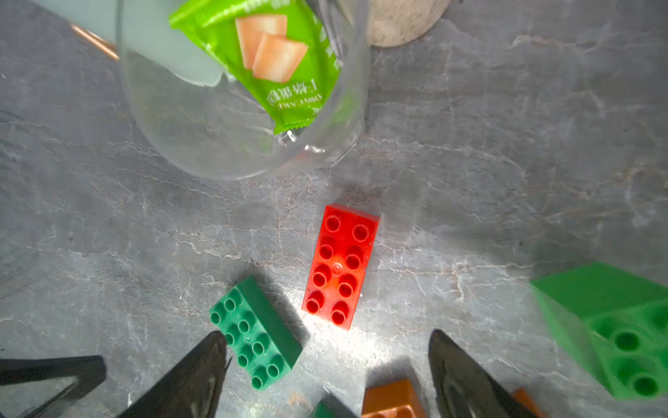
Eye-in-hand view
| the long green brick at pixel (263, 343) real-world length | 6.2 cm |
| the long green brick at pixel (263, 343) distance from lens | 15.1 cm |
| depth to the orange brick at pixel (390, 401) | 13.8 cm |
